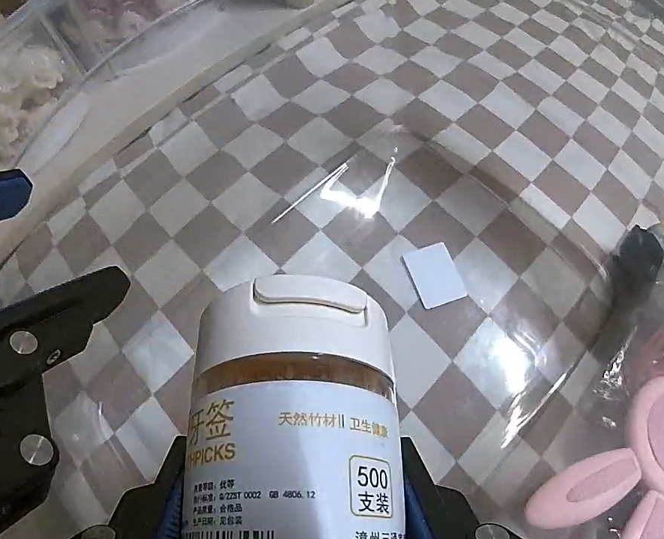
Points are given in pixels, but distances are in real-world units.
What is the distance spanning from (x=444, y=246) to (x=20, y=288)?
1.053 ft

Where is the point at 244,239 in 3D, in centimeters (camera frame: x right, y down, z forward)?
(-5.8, -2.1, 30.9)

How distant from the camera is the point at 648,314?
0.232 metres

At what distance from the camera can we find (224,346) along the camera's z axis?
3.69 inches

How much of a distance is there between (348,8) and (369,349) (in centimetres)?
44.7

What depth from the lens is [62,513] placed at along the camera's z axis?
0.234 m

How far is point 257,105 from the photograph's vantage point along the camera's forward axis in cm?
37.1

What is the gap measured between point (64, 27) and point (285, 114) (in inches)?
9.37

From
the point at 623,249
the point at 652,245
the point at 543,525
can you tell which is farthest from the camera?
the point at 623,249

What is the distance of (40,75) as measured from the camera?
332 mm

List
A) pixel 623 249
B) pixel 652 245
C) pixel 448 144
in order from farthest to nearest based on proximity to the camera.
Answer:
pixel 448 144
pixel 623 249
pixel 652 245

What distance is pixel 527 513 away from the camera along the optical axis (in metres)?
0.172

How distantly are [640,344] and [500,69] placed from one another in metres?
0.281

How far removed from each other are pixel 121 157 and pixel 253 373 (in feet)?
1.113

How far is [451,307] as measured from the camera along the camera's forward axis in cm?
27.9

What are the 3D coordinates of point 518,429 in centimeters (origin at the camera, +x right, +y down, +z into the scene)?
(10.9, 8.9, 24.1)

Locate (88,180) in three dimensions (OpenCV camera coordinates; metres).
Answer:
(-0.205, -0.082, 0.352)

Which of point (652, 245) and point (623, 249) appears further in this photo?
point (623, 249)

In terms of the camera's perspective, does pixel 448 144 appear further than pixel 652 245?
Yes

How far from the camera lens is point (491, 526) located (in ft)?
0.238

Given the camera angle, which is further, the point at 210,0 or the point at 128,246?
the point at 210,0

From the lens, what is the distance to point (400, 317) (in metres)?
0.277

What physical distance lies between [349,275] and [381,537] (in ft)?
0.732
